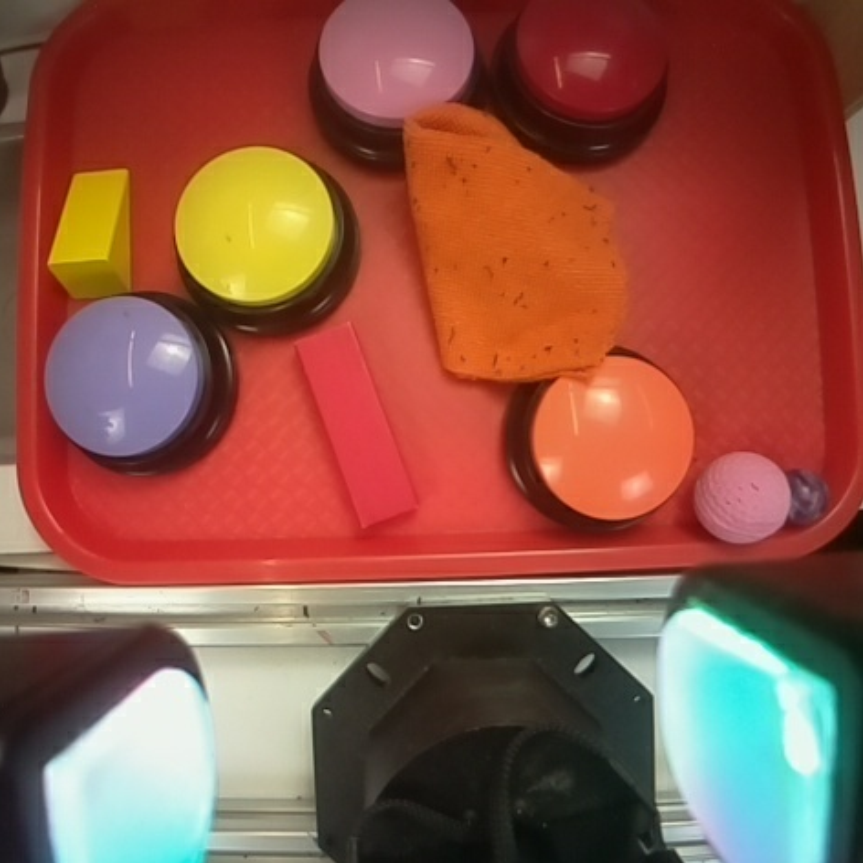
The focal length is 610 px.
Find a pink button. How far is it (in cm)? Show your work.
Position in the image: (395, 55)
Edge pixels: (320, 63), (474, 63)
Apparent span = 474 - 320 = 154 px
True span ≈ 7.0 cm
Depth = focal length × true span / apparent span = 610 × 7.0 / 154 = 27.7 cm
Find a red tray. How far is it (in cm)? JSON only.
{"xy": [737, 211], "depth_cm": 30.3}
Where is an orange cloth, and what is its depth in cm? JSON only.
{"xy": [522, 260], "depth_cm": 26.7}
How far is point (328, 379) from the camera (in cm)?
27.8
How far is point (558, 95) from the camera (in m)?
0.27
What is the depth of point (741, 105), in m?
0.31
